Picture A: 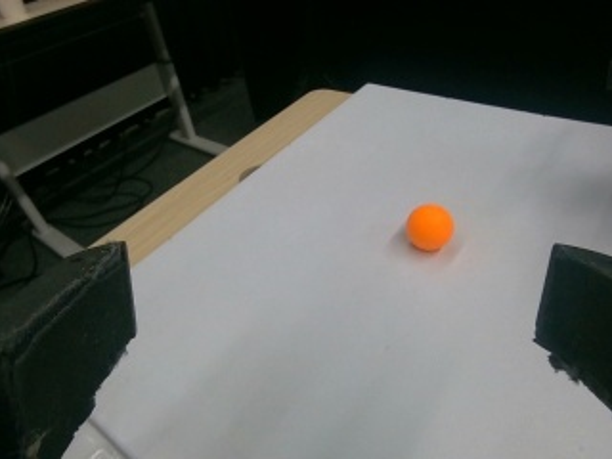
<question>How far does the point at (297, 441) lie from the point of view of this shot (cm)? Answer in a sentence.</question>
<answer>The distance between the lens and the point at (297, 441) is 26.7 centimetres.</answer>
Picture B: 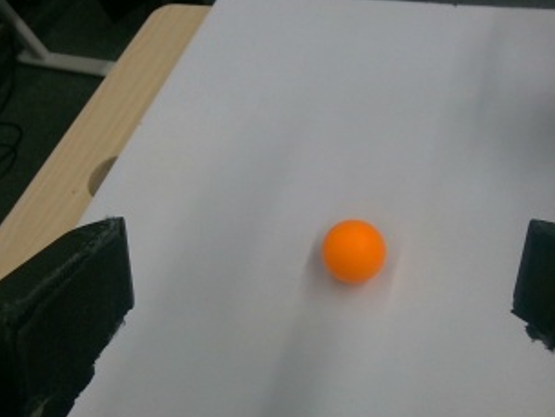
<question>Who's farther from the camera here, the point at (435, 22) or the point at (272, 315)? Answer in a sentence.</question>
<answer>Of the point at (435, 22) and the point at (272, 315), the camera is farther from the point at (435, 22).</answer>
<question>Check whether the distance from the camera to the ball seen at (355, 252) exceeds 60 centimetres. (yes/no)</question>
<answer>no</answer>
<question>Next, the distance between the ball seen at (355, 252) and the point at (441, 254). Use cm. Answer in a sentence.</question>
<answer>Taking depth into account, the ball seen at (355, 252) and the point at (441, 254) are 6.9 centimetres apart.</answer>
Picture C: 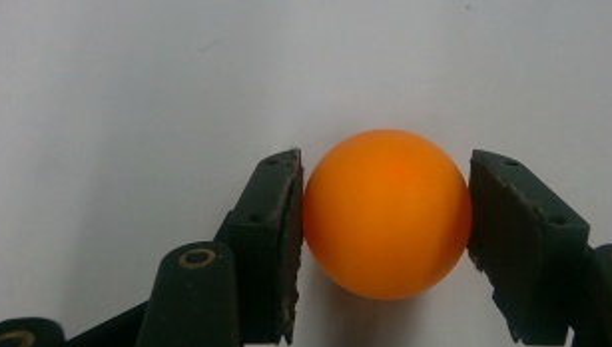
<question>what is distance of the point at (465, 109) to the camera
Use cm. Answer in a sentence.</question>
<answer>From where the picture was taken, the point at (465, 109) is about 13.4 centimetres away.</answer>
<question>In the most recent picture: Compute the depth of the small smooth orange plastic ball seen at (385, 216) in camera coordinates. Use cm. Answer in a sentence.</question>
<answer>The small smooth orange plastic ball seen at (385, 216) lies at roughly 7.6 centimetres from the camera.</answer>
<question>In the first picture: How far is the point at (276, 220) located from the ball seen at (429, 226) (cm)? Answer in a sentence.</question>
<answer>From the point at (276, 220) to the ball seen at (429, 226) it is 15.6 centimetres.</answer>
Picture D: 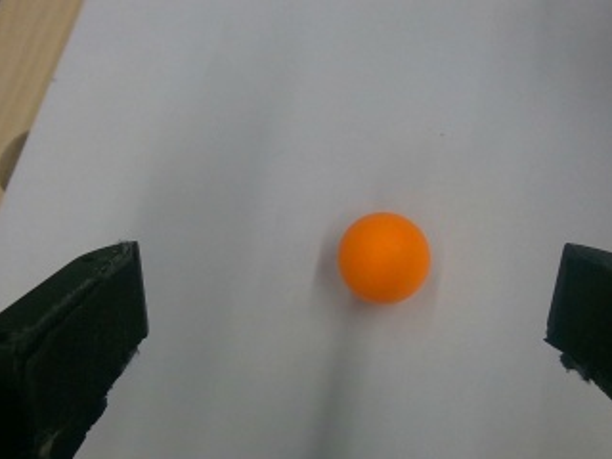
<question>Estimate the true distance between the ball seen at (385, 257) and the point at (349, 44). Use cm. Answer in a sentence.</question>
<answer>The point at (349, 44) lies at a distance from the ball seen at (385, 257) of about 13.9 centimetres.</answer>
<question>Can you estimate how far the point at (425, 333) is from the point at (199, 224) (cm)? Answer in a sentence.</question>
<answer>A straight line from the point at (199, 224) to the point at (425, 333) would be 12.9 centimetres long.</answer>
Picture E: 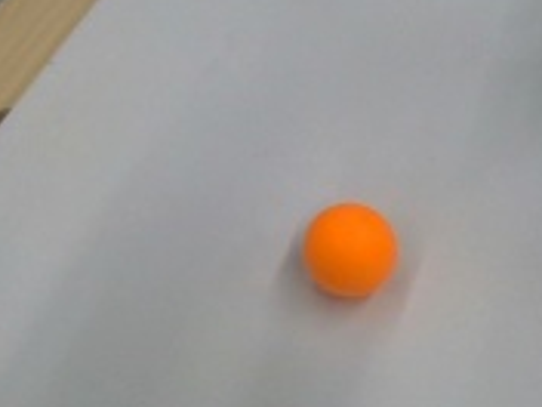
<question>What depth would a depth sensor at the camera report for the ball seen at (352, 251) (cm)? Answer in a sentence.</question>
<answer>Looking through the camera, the ball seen at (352, 251) is about 27.9 centimetres away.</answer>
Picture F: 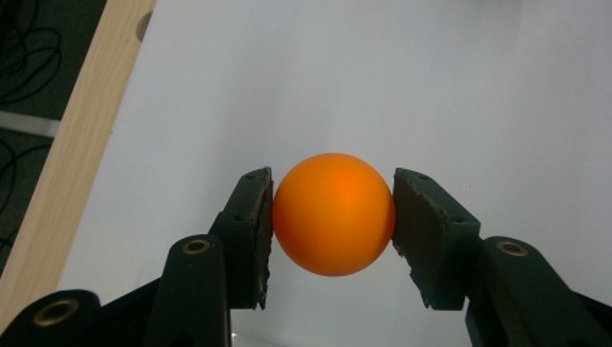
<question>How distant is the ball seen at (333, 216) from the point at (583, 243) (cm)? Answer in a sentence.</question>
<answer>The direct distance between the point at (583, 243) and the ball seen at (333, 216) works out to 28.0 centimetres.</answer>
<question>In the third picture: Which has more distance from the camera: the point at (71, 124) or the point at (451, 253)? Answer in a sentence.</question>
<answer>Comparing the point at (71, 124) and the point at (451, 253), the more distant object is the point at (71, 124).</answer>
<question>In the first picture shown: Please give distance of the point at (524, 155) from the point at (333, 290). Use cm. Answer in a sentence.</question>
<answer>The Euclidean distance from the point at (524, 155) to the point at (333, 290) measures 28.0 centimetres.</answer>
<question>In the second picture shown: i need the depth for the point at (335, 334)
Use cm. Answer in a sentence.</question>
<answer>The distance between the lens and the point at (335, 334) is 25.3 centimetres.</answer>
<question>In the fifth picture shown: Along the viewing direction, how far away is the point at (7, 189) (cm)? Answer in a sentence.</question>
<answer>The point at (7, 189) sits 36.2 centimetres from the camera.</answer>
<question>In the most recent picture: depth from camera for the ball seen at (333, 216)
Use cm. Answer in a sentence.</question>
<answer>The photo places the ball seen at (333, 216) at a depth of 7.6 centimetres.</answer>
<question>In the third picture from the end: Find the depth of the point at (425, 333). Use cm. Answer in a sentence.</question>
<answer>The point at (425, 333) has a depth from the camera of 19.4 centimetres.</answer>
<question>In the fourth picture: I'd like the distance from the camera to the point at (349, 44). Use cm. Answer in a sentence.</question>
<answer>The point at (349, 44) is at a depth of 24.0 centimetres.</answer>
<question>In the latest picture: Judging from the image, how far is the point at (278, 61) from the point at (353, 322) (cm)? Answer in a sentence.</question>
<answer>The point at (278, 61) and the point at (353, 322) are 26.3 centimetres apart.</answer>
